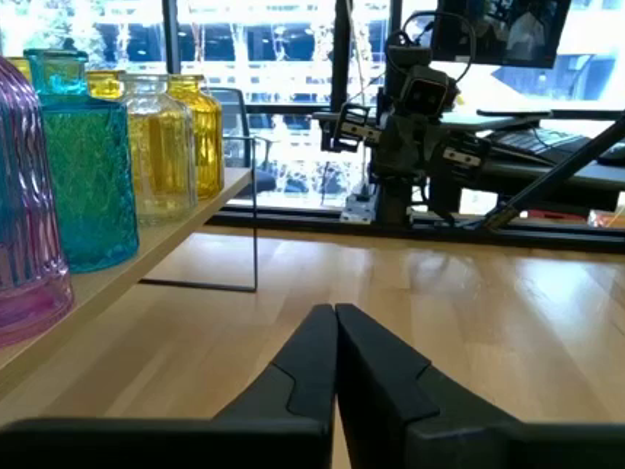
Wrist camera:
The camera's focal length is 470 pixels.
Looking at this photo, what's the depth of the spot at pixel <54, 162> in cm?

About 21.5 centimeters.

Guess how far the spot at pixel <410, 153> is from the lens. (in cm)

About 57.4 centimeters.

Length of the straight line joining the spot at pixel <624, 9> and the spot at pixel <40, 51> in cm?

About 351.8 centimeters.

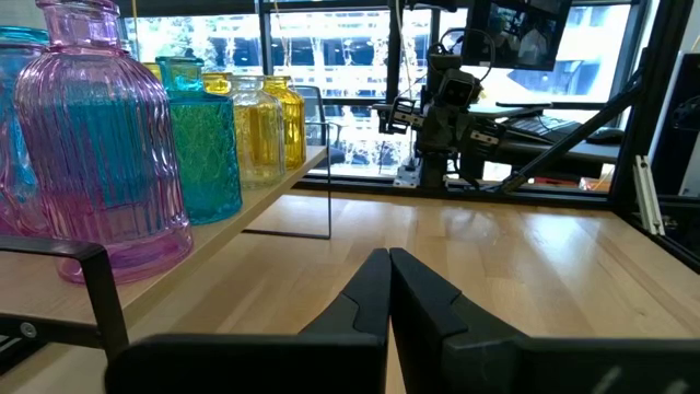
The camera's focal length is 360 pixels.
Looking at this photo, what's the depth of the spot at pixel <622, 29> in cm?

About 273.5 centimeters.

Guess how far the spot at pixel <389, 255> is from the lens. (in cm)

About 9.9 centimeters.

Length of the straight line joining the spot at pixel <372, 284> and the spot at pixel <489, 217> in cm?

About 63.4 centimeters.

